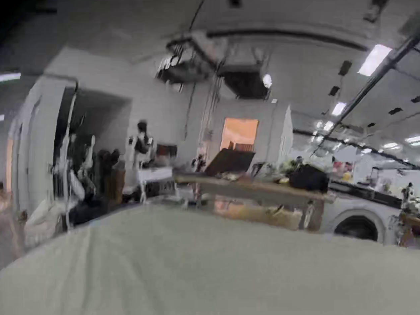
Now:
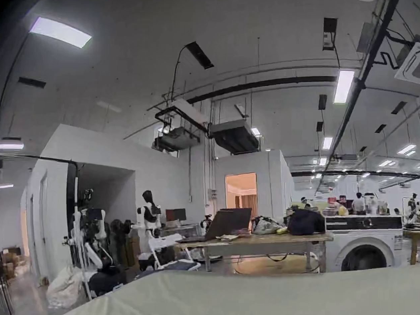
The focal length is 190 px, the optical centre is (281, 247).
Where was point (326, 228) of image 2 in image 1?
[329, 189]
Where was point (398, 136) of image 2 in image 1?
[410, 124]
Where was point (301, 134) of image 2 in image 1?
[312, 94]
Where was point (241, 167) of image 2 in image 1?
[244, 112]
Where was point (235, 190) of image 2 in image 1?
[231, 135]
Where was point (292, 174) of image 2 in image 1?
[294, 131]
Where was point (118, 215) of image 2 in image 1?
[106, 145]
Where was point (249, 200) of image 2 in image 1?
[243, 149]
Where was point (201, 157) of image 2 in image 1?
[205, 95]
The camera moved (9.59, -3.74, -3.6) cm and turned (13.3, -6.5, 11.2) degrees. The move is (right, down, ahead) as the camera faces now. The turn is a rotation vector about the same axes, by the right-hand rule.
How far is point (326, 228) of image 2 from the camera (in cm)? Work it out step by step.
Same point in image 1: (329, 189)
Lens distortion: small
Without the rotation = (329, 189) rotated by (-13.3, 6.5, -11.2) degrees = (342, 223)
Parallax in x = 342 − 326 = 16 px
Pixels from centre = 342 − 281 = 61 px
Depth = (focal length × move right − pixels from centre × move ahead) / parallax = (190 × 9.59 − 61 × (-3.6)) / 16 = (1822.1 − (-219.6)) / 16 = 2041.7 / 16 = 127.6 cm
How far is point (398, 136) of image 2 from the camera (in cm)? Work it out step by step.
Same point in image 1: (410, 124)
Lens distortion: too large to triangulate
Estimated depth ≈ 577.8 cm
